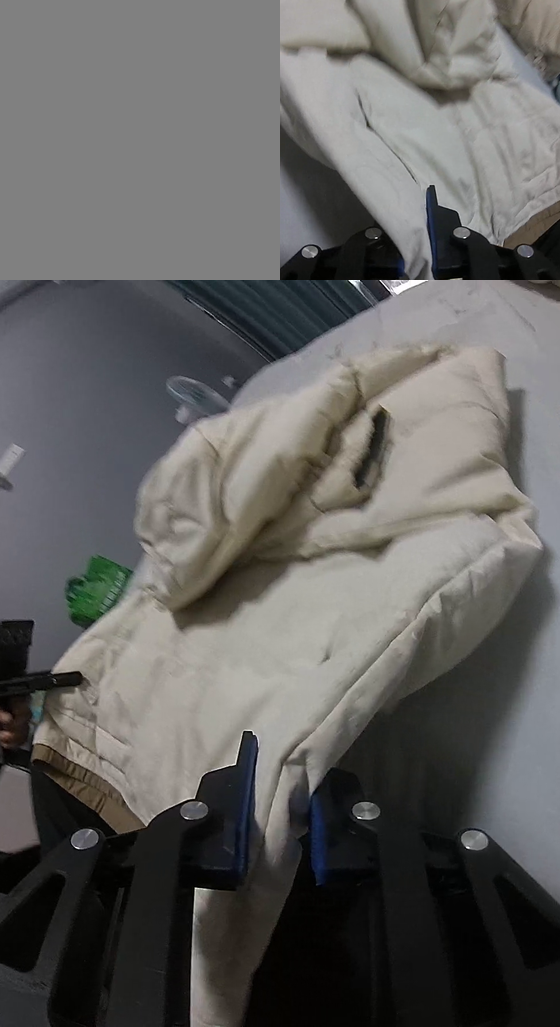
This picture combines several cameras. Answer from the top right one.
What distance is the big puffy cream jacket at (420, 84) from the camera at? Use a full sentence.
In camera coordinates, the big puffy cream jacket at (420, 84) has a depth of 24.5 cm.

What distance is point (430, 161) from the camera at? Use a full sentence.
In camera coordinates, point (430, 161) has a depth of 20.7 cm.

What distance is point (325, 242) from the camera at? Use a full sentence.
In camera coordinates, point (325, 242) has a depth of 17.4 cm.

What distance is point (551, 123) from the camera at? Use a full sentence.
In camera coordinates, point (551, 123) has a depth of 41.0 cm.

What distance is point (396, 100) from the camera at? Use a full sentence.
In camera coordinates, point (396, 100) has a depth of 21.8 cm.

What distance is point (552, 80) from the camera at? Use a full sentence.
In camera coordinates, point (552, 80) has a depth of 85.5 cm.

